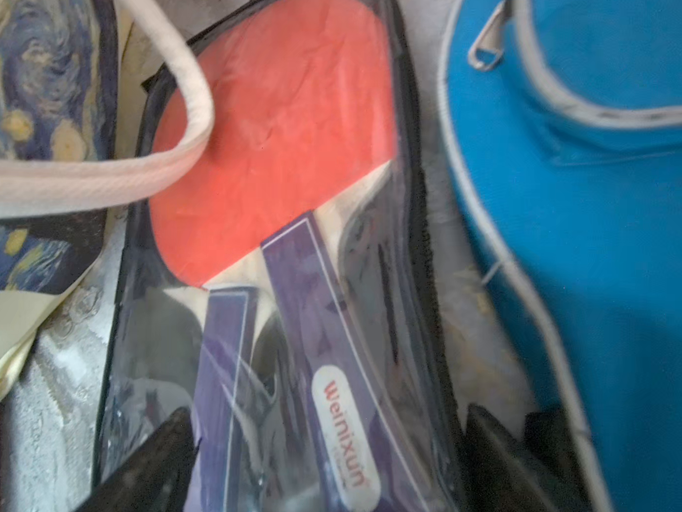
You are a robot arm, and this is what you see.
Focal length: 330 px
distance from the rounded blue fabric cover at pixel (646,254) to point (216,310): 6.0 inches
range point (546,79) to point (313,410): 4.7 inches
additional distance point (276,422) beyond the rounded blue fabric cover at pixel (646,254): 1.8 inches
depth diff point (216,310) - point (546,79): 2.5 inches
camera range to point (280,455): 4.8 inches
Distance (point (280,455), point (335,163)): 4.2 inches
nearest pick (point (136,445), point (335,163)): point (335,163)
